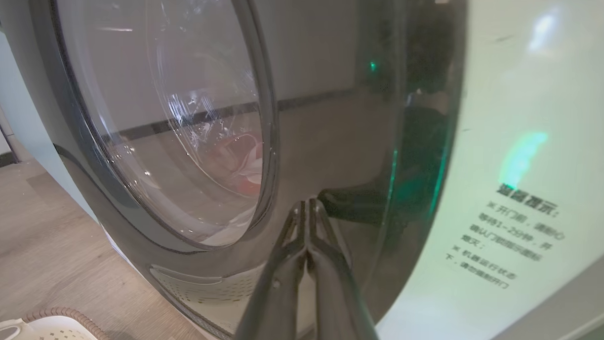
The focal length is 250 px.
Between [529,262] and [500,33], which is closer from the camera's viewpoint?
[500,33]

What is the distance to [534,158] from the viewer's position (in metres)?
0.08

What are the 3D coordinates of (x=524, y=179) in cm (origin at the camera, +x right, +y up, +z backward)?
(7.8, -0.3, -8.3)

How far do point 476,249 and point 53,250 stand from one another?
0.88 meters

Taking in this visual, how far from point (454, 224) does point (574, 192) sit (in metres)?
0.04

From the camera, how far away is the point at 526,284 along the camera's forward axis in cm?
9.8

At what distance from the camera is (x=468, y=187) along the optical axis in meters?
0.09

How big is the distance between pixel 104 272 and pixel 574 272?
78.7 cm

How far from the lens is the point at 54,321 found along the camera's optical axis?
364 mm

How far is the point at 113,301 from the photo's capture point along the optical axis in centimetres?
53.2

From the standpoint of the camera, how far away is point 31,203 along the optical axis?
2.313 feet

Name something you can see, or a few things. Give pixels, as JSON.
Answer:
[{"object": "washing machine door", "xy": [194, 137]}, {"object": "clothes", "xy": [237, 154]}]

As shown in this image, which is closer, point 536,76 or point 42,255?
point 536,76

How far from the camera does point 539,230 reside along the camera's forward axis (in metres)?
0.09

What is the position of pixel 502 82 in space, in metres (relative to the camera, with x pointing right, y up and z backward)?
(0.063, 0.028, -0.074)

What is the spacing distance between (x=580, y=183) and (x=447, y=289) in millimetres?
72

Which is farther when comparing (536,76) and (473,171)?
(473,171)

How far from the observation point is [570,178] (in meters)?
0.08
